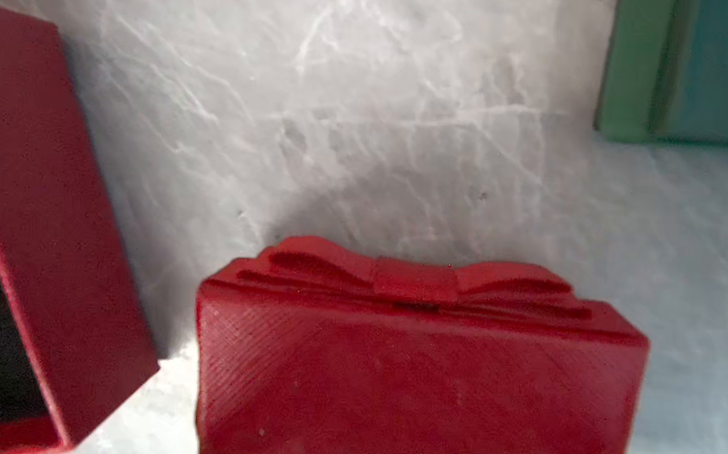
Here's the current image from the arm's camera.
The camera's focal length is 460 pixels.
estimated 3D distance, the surface at (217, 45) to the surface at (479, 179) = 67 mm
camera-to-surface at (675, 365) distance = 109 mm
Euclidean the surface at (245, 314)–the surface at (675, 365) = 103 mm
depth of the surface at (479, 179) = 108 mm
nearest to cam (the surface at (245, 314)|the surface at (335, 190)) = the surface at (245, 314)
the surface at (532, 237) depth (from camera) = 109 mm
camera-to-surface at (217, 45) distance = 111 mm
